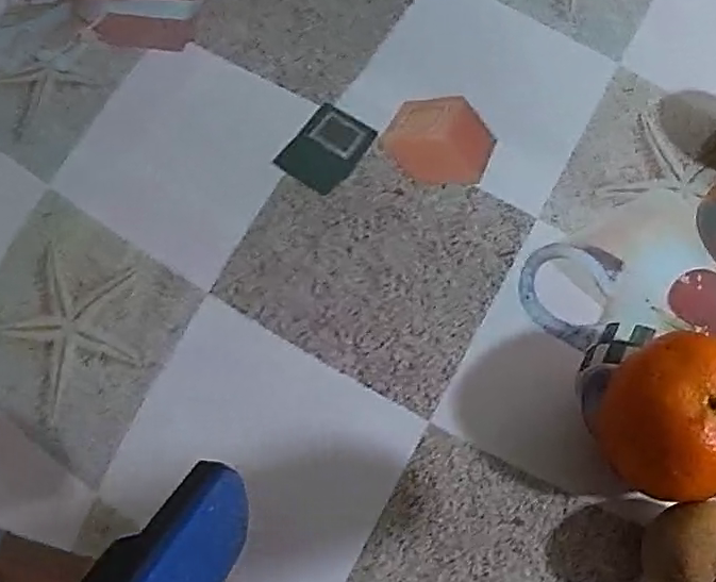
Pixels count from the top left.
Could you estimate how far the small brown fruit at [696, 549] is from the camera in centimeters? Answer: 12.4
distance from point [282, 484] to the small brown fruit at [696, 549] in centimeters? Answer: 9.9
So how far away from us is point [282, 484] in this picture in centimeters? Answer: 15.7
What distance is point [186, 301] from the camera at in centimeters? Answer: 17.2
What's the depth to point [122, 428] in centimeters? Answer: 16.4
Give me the depth of point [702, 243]. In centimeters, please. Answer: 16.7
Tell me the distance from the camera to point [448, 99]. In centimeters, please. Answer: 18.4
